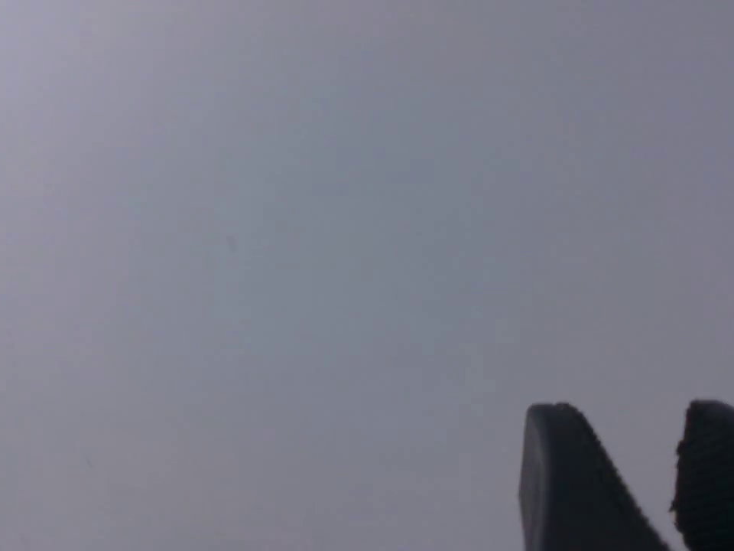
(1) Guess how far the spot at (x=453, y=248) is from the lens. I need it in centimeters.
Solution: It's 45.6 centimeters away.
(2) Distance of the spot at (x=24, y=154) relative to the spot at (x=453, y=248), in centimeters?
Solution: That's roughly 31.6 centimeters.
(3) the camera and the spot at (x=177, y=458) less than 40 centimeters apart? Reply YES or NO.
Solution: NO
